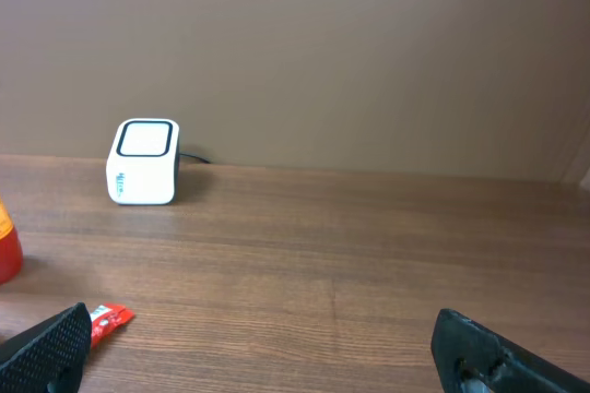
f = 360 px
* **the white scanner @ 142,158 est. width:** 3.7 inches
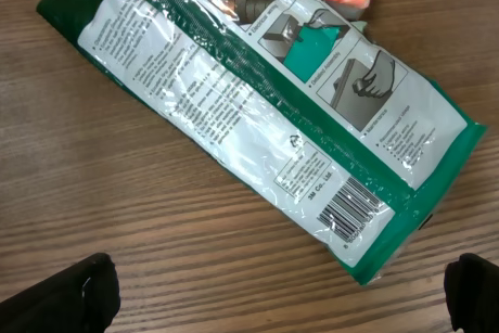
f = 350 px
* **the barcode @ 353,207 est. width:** 1.4 inches
